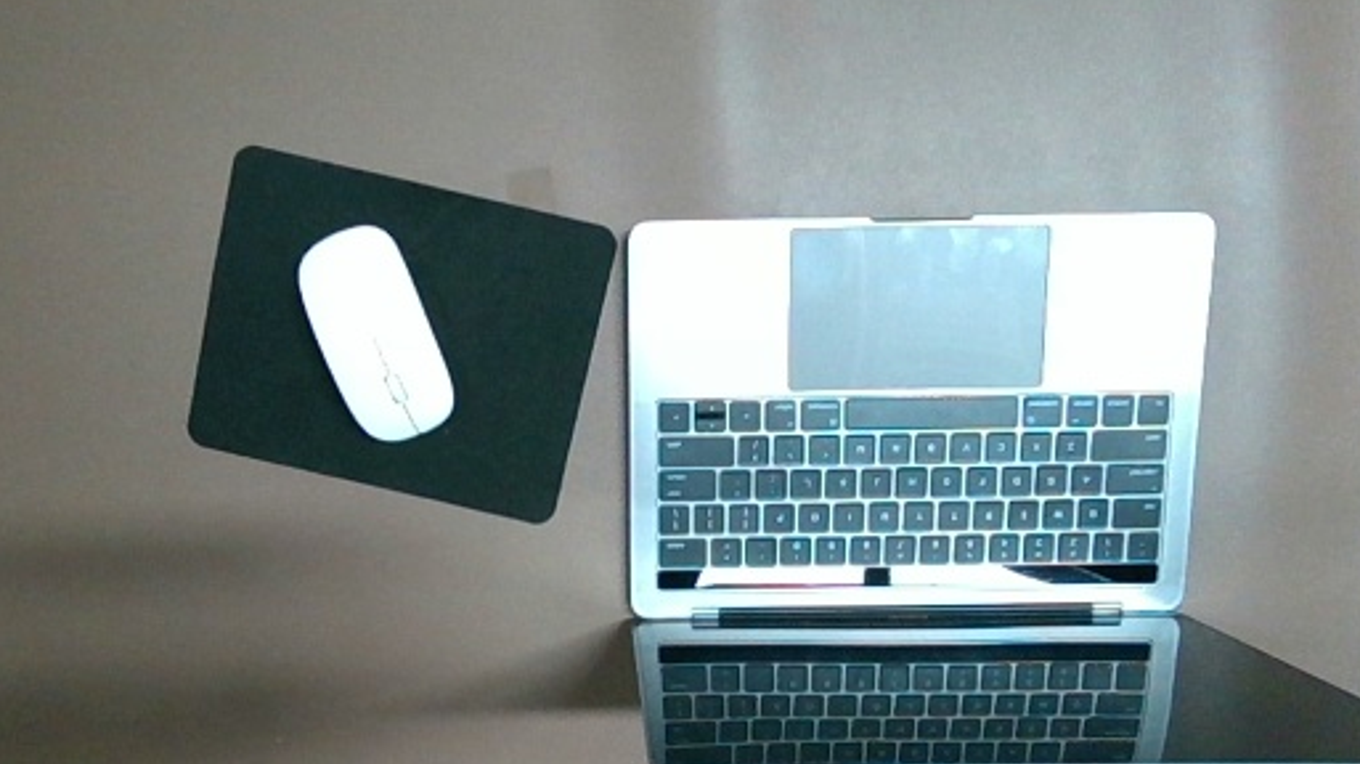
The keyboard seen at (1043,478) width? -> Looks like 9.0 cm.
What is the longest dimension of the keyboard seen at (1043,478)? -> Best guess, 27.1 cm.
